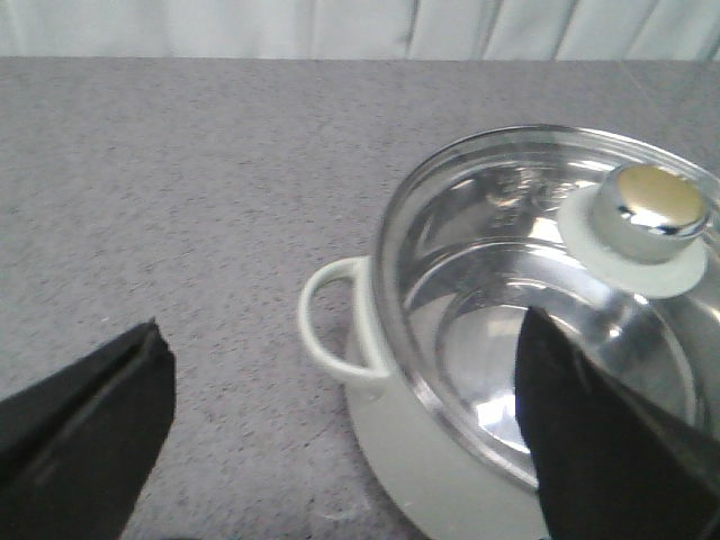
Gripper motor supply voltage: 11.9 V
what depth is the spot at (663, 404) at
Report lengths in inches. A rough figure will do.
Close to 13 in.
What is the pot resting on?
A grey speckled surface
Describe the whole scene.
A pale pot with a loop handle and a see-through, metal-rimmed lid sits on a grey speckled surface. The lid has a round knob on top, and a pale tiled wall is visible behind. Two dark gripper fingers reach in from the lower part of the view.
From the camera, how far is the spot at (351, 495) (inches)? A rough figure will do.
It's roughly 13 in from the lens.
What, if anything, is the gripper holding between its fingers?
Nothing
What is the depth value of the chrome knob at (650, 212) (inches)? A rough figure will do.
The chrome knob at (650, 212) sits about 9 in away.
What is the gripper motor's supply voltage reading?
The gripper motor supply voltage reads 11.9 V.
